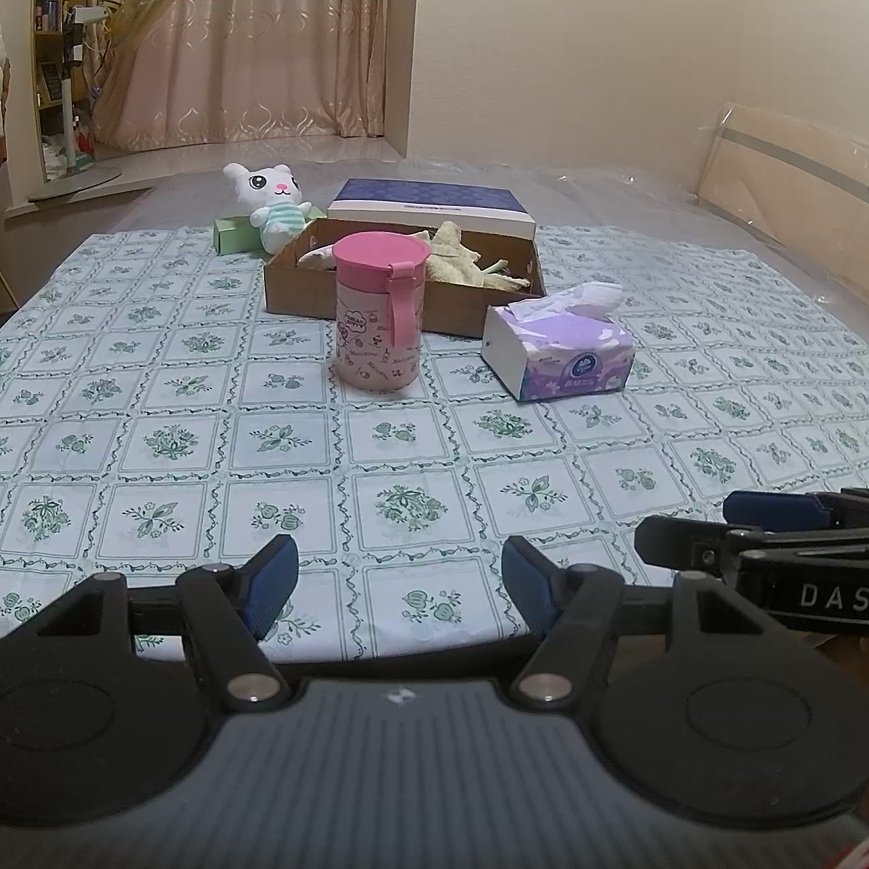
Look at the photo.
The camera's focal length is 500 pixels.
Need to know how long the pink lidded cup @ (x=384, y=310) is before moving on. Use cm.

15.9 cm

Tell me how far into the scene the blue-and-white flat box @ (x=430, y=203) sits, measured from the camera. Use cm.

84.5 cm

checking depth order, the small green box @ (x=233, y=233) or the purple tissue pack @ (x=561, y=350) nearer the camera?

the purple tissue pack

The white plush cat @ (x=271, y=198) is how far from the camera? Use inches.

28.2 in

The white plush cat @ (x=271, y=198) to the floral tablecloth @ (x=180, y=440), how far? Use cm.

47.9 cm

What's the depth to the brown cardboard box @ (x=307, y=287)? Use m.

0.573 m

